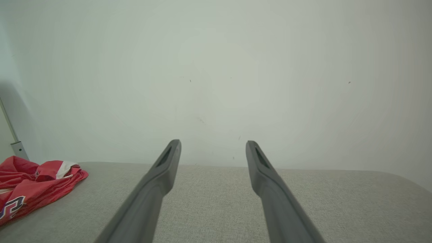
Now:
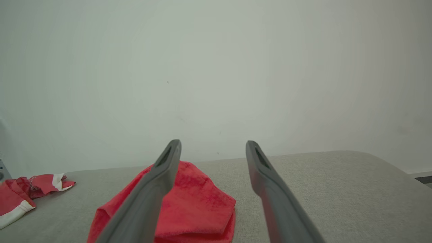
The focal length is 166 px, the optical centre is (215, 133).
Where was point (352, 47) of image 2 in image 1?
[393, 59]
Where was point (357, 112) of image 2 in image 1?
[390, 130]
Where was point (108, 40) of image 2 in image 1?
[134, 32]
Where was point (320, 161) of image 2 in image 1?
[353, 182]
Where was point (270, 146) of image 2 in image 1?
[290, 157]
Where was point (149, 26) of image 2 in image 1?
[177, 21]
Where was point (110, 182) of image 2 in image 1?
[124, 178]
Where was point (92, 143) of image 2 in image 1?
[108, 134]
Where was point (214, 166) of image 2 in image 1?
[233, 174]
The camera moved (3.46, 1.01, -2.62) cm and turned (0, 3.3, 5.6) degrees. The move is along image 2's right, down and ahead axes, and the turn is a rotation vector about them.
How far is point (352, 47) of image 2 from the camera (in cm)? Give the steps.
Match in image 1: (393, 59)
Lens distortion: too large to triangulate
Depth by eye ≈ 54.2 cm
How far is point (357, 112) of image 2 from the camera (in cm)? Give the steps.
Match in image 1: (390, 130)
Lens distortion: too large to triangulate
Depth by eye ≈ 60.2 cm
